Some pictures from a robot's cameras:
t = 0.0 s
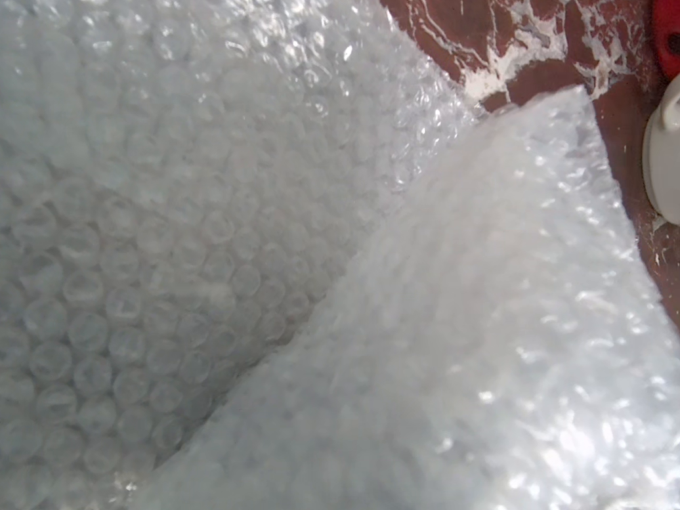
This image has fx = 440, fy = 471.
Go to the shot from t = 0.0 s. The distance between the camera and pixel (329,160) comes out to 16 cm.
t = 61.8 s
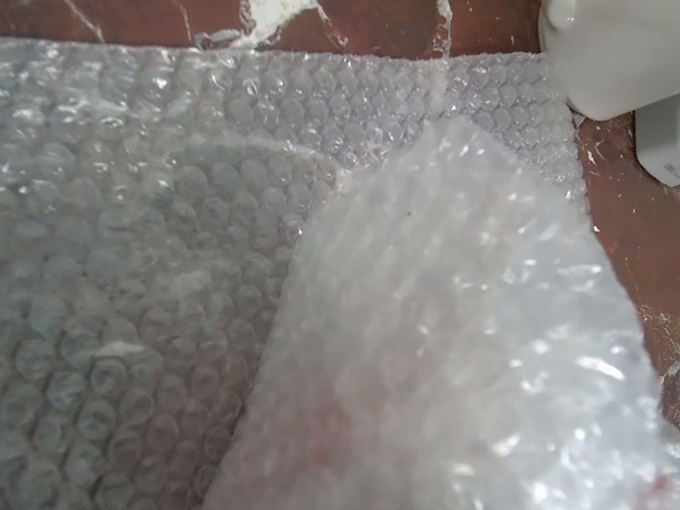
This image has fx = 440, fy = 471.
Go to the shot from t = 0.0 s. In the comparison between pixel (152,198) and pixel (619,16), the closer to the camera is pixel (152,198).
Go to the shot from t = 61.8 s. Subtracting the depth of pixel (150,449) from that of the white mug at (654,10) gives 10 cm.
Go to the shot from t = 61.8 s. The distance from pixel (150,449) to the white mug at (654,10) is 27 cm.
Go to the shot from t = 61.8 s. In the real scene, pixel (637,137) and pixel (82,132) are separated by 33 cm, point to point.
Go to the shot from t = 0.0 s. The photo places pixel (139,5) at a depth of 12 cm.
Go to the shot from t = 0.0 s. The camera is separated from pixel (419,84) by 19 cm.
